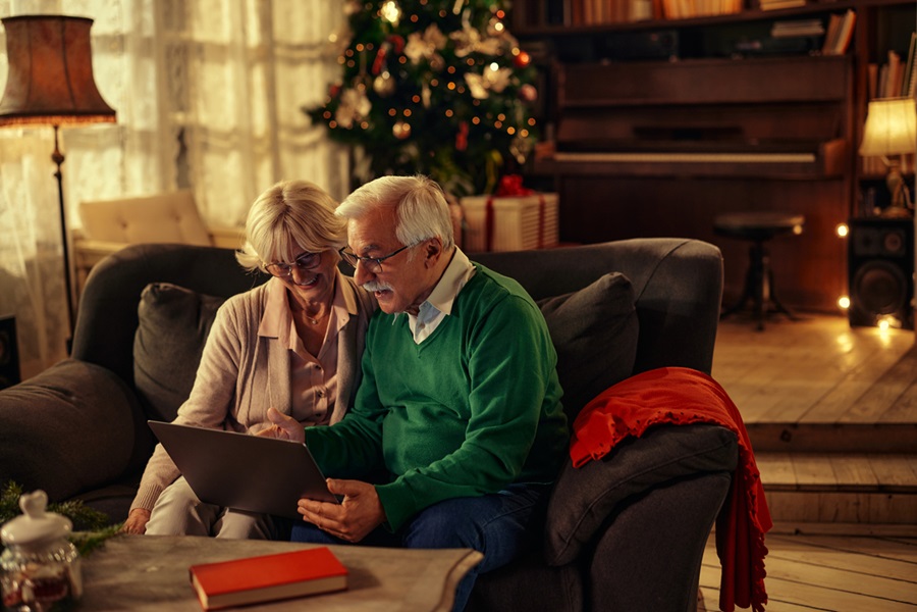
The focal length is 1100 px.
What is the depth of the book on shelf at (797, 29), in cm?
551.6
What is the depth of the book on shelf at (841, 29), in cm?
539.1
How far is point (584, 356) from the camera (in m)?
2.363
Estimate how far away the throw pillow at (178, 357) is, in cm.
262.9
